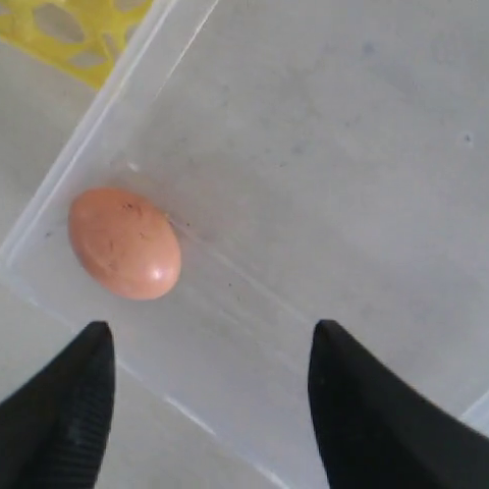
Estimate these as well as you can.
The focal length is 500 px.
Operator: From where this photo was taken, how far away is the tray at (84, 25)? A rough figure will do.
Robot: 9 in
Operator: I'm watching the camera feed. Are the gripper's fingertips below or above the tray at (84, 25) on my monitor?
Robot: below
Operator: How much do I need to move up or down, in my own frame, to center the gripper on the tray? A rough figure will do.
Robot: up 3 in
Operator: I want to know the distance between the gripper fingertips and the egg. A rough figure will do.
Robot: 4 in
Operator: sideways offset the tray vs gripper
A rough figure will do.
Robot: left 2 in
